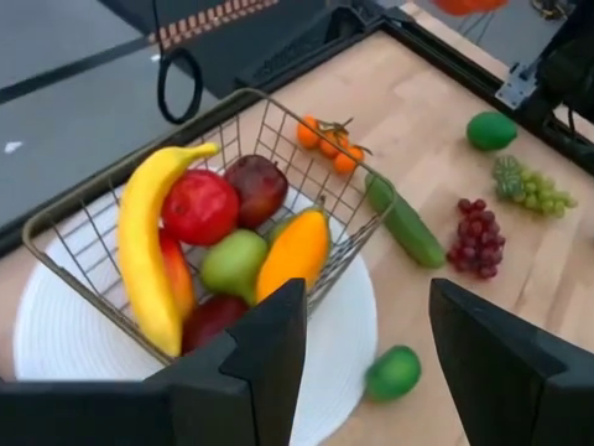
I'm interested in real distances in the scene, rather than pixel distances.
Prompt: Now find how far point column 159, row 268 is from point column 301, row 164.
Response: ~28.6 centimetres.

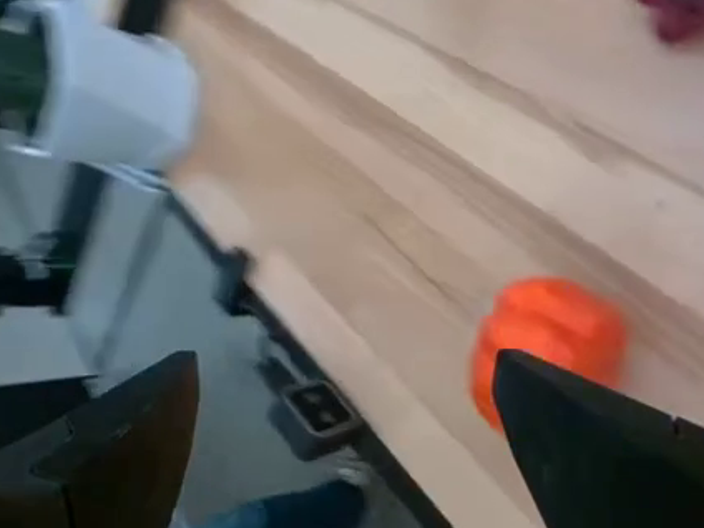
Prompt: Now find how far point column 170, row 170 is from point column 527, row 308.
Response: ~41.4 centimetres.

